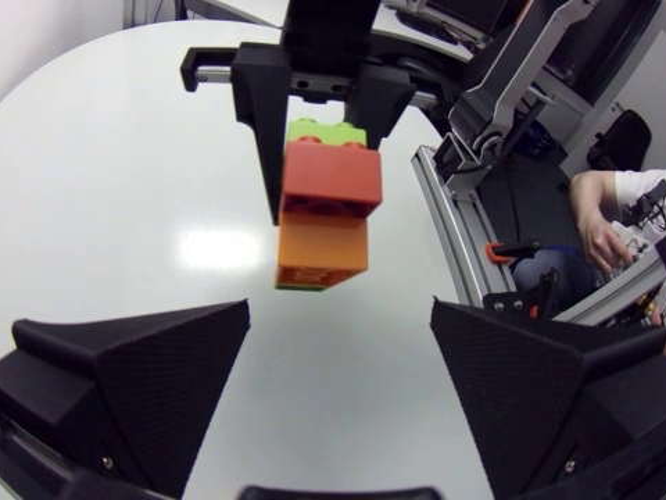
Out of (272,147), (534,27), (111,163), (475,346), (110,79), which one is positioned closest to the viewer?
(475,346)

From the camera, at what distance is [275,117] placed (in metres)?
0.14

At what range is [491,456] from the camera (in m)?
0.06

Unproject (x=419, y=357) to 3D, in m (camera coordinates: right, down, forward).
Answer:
(0.096, 0.122, 0.331)

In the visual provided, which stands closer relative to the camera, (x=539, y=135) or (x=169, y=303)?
(x=169, y=303)

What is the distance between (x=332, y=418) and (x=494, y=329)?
9.84 inches

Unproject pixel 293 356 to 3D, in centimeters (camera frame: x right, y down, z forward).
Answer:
(-3.9, 10.4, 29.5)

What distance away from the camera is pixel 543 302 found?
347 mm

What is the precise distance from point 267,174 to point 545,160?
3.27 metres

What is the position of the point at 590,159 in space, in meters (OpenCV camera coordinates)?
(2.253, -0.742, 1.986)

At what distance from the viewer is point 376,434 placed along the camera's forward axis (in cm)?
27.3

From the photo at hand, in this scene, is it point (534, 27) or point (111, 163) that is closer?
point (534, 27)

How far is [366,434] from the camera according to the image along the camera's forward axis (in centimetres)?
27.1

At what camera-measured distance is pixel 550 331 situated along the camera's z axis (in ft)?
0.18

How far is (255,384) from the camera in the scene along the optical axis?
27.0cm

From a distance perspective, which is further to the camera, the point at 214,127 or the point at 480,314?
the point at 214,127

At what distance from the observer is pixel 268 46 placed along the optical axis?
14.2cm

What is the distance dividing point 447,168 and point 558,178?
2.80m

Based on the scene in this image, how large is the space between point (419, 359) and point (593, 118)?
366.0 cm

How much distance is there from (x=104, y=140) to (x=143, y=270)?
0.23 metres

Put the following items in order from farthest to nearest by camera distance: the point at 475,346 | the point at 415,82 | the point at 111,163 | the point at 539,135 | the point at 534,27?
the point at 539,135 → the point at 111,163 → the point at 534,27 → the point at 415,82 → the point at 475,346

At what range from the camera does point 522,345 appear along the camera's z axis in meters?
0.06

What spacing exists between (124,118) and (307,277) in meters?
0.46
